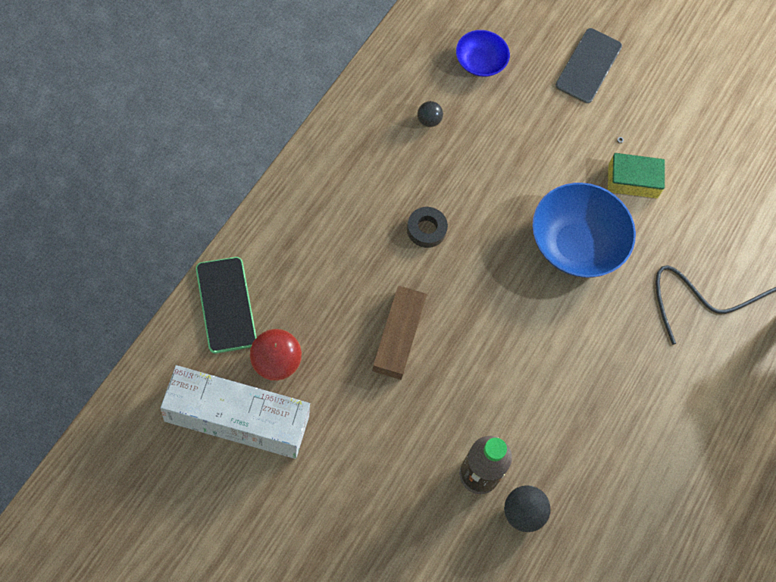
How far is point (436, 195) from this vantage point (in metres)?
1.92

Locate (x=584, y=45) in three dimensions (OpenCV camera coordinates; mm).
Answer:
(342, -428, 2054)

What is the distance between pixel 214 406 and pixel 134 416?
0.452 feet

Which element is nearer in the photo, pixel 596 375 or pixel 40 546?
pixel 40 546

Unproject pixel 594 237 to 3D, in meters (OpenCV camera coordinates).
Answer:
(0.335, -0.087, 1.914)

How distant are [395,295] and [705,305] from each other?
499 mm

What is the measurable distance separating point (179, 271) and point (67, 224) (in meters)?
0.29

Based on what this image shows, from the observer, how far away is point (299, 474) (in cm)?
172.5

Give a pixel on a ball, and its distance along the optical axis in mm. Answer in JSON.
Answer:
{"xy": [527, 508], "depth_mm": 1667}

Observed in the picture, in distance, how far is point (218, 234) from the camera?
6.110 feet

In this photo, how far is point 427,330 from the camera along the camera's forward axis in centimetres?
183.0

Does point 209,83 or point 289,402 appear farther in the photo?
point 209,83

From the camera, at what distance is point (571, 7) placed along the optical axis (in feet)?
6.87

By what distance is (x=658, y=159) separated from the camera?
1942 mm

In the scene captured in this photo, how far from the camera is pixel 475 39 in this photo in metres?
2.03

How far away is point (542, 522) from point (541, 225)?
0.48 m

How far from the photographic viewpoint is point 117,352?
267.8 cm

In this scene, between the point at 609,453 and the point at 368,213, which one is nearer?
the point at 609,453
